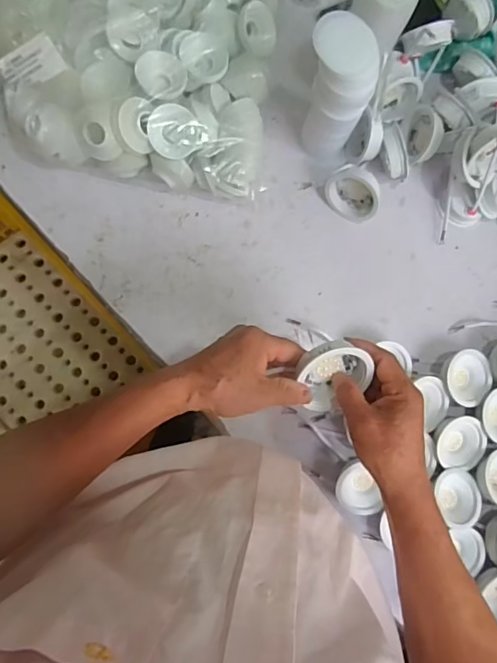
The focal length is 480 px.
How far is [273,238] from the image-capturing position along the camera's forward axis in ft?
2.09

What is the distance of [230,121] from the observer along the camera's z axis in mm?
593

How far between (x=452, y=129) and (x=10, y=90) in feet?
1.75

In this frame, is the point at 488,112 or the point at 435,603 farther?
the point at 488,112

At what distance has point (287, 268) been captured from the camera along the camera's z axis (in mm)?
634

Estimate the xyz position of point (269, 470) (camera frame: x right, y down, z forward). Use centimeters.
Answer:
(1.8, 10.9, 37.3)

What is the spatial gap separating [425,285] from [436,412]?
17.0 centimetres

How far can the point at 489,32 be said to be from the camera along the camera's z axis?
648 millimetres

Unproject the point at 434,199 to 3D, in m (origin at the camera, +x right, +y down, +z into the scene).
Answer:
(0.258, -0.181, 0.652)

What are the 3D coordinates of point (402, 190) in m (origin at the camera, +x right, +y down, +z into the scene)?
(0.211, -0.191, 0.648)

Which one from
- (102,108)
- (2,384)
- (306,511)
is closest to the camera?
(306,511)

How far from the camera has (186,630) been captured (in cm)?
23.2

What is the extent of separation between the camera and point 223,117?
59.5 centimetres

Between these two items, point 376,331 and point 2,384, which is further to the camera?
point 2,384

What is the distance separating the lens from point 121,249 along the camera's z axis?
0.63 metres

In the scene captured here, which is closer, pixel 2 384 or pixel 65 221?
pixel 65 221

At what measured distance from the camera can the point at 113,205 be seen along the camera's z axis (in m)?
0.63

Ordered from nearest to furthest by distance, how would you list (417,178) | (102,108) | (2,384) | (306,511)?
(306,511) < (102,108) < (417,178) < (2,384)

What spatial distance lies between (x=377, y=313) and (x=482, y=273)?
16.2 cm

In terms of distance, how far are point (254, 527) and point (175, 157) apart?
43.8cm

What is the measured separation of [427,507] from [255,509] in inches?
5.84

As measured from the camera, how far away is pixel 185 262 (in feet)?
2.06

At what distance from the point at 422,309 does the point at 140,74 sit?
44.7cm
